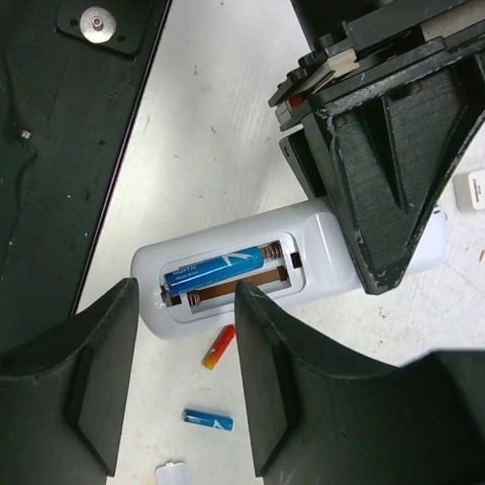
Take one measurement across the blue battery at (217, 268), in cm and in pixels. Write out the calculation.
Physical size ≈ 4.3 cm
Edges: (168, 285), (262, 254)
Size in pixels = √((262 − 168)² + (285 − 254)²) = 99 px
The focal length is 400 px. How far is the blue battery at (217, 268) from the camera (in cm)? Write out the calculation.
Distance = focal length × physical size / size in pixels = 400 × 4.3 / 99 = 17.4 cm
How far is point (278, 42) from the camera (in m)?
0.35
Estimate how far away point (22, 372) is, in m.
0.07
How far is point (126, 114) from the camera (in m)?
0.34
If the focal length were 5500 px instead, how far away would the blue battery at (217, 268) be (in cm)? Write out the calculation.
Distance = focal length × physical size / size in pixels = 5500 × 4.3 / 99 = 238.9 cm
